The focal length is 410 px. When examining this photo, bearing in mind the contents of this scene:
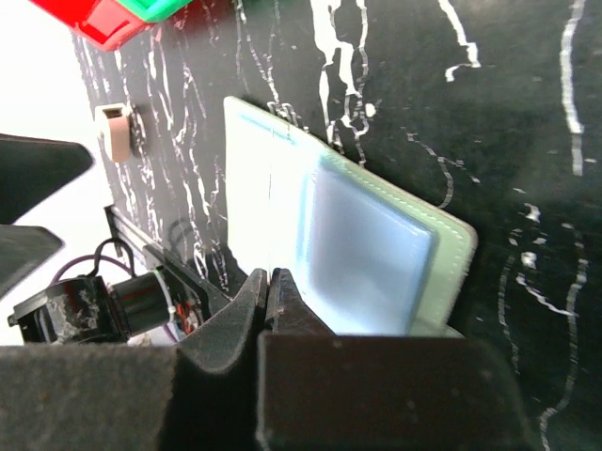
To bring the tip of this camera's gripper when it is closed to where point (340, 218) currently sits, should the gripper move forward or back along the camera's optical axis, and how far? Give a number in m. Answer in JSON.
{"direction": "forward", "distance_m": 0.022}

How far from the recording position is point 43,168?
0.218 meters

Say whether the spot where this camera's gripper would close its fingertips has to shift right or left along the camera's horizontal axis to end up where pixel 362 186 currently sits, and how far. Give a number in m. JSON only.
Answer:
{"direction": "right", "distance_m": 0.035}

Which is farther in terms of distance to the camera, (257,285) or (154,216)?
(154,216)

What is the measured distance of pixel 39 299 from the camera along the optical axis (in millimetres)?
384

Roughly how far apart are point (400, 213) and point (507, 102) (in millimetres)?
49

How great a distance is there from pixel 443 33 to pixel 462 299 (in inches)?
3.31

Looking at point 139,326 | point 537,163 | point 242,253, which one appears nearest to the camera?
point 537,163

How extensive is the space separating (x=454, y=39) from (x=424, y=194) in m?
0.048

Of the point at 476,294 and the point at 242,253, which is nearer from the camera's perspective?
the point at 476,294

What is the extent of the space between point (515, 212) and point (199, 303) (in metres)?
0.329

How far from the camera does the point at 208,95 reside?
25.7 cm

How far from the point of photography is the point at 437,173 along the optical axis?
13.3 cm

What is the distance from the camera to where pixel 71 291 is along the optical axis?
391 millimetres

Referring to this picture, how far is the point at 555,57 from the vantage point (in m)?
0.097

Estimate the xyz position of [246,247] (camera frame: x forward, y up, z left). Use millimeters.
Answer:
(253, -14, 34)

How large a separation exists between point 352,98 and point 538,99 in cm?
6.8

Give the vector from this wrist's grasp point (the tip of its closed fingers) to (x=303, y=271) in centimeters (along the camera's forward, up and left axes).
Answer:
(5.9, -0.4, -1.2)

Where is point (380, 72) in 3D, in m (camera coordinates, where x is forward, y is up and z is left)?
(0.141, 0.052, -0.027)

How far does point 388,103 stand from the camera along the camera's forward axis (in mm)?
142

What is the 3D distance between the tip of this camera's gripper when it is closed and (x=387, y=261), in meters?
0.045

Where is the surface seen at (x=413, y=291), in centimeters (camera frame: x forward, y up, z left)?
(14.8, -2.4, -4.1)

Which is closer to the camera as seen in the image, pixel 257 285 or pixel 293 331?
pixel 293 331

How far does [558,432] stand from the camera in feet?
0.402

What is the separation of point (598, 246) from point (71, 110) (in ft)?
2.286

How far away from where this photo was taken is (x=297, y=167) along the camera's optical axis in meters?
0.187

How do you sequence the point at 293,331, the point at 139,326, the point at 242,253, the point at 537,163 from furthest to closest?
the point at 139,326, the point at 242,253, the point at 537,163, the point at 293,331
